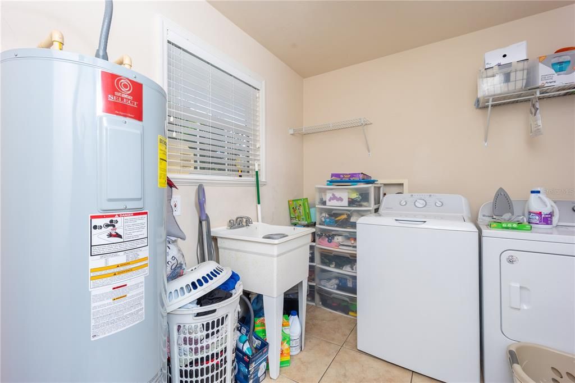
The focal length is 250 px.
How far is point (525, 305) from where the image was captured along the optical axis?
4.08 ft

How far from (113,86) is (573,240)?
198cm

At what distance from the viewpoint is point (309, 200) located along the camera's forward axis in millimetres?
2902

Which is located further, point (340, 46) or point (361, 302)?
point (340, 46)

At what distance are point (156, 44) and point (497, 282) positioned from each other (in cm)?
230

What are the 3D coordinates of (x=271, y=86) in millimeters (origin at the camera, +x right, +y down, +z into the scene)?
(-156, -1022, 2396)

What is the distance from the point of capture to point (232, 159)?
6.41ft

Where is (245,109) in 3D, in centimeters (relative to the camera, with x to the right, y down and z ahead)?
(-36, -69, 209)

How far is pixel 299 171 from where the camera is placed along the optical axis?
9.37 feet

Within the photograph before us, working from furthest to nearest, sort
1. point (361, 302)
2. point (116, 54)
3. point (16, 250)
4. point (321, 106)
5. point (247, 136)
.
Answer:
point (321, 106)
point (247, 136)
point (361, 302)
point (116, 54)
point (16, 250)

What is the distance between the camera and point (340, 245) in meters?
2.25

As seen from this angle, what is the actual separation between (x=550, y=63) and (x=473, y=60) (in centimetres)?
55

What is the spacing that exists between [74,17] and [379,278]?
213 cm

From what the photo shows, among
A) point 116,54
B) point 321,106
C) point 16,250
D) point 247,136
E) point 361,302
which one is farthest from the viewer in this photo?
point 321,106

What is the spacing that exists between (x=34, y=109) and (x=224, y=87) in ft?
4.47

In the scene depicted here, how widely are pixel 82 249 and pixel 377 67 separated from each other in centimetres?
274

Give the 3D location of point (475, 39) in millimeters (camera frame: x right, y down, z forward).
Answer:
(1579, -1273, 2059)

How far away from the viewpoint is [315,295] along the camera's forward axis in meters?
2.42

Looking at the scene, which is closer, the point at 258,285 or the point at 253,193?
the point at 258,285

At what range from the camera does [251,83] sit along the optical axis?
6.95 feet

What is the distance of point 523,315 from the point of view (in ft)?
4.09

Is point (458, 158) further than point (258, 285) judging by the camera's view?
Yes

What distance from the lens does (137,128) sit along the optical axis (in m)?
0.79
